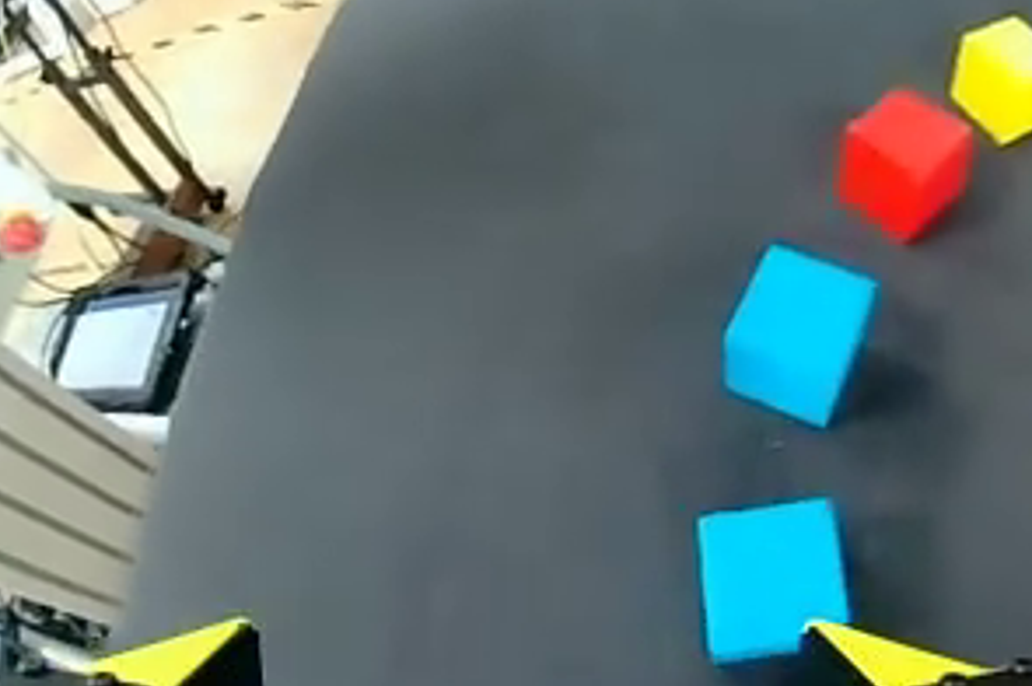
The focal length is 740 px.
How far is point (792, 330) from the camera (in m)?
0.171
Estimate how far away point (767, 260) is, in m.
0.181
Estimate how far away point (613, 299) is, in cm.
22.2
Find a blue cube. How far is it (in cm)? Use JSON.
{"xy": [799, 320], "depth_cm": 17.1}
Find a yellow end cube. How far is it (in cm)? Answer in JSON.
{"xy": [1009, 75], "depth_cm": 20.0}
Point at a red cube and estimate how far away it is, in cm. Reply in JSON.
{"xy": [907, 152], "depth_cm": 19.0}
